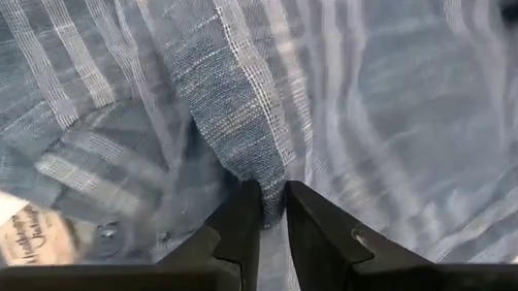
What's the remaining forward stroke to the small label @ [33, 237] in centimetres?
2.3 centimeters

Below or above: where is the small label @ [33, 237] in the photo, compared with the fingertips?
below

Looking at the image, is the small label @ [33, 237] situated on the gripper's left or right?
left

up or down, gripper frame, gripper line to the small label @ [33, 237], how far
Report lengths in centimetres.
down by 3.3 centimeters

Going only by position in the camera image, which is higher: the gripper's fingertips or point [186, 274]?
the gripper's fingertips

